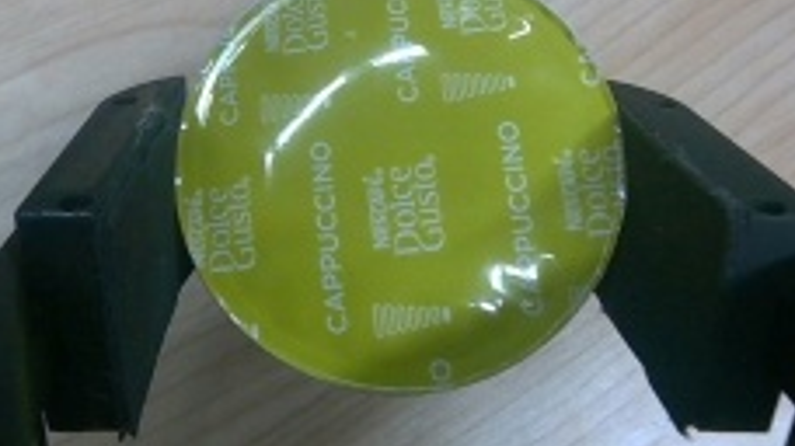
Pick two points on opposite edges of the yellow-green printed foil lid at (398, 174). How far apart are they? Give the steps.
Physical size ~ 4.6 cm
Edge pixels: (179, 174), (618, 174)
Size in the image = 618 - 179 = 439 px
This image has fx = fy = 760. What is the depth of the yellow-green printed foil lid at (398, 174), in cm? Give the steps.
Depth = focal length * physical size / size in the image = 760 * 4.6 / 439 = 8.0 cm
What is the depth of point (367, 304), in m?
0.077
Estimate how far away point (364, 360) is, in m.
0.076
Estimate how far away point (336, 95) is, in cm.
8.0
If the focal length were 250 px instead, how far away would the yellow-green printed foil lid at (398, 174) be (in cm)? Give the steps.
Depth = focal length * physical size / size in the image = 250 * 4.6 / 439 = 2.6 cm
